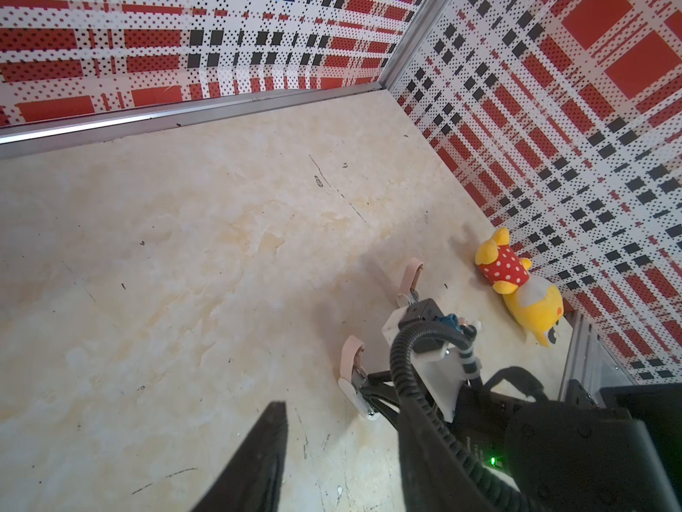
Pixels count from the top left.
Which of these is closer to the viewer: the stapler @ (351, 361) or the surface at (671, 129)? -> The stapler @ (351, 361).
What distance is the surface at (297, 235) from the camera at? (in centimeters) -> 41.7 cm.
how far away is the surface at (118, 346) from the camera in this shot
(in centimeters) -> 27.2 cm.
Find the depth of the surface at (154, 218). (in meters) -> 0.335 m.
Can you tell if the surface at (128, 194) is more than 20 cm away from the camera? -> Yes.
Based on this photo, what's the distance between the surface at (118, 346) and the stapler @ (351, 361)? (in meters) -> 0.235 m.
